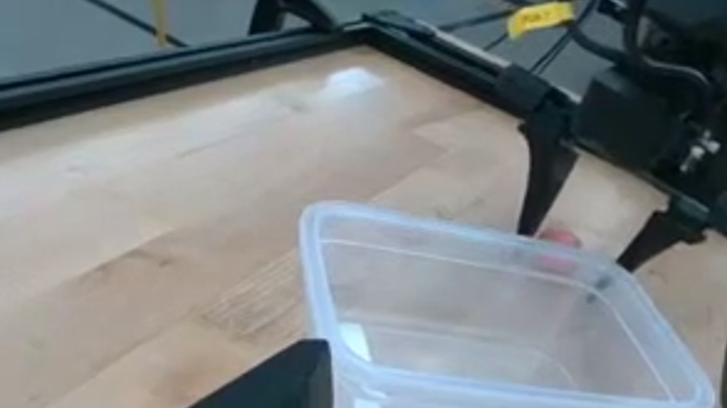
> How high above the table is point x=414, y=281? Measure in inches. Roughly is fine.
1
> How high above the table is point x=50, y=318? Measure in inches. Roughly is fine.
0
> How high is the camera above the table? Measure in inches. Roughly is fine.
9
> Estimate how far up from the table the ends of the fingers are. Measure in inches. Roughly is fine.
6
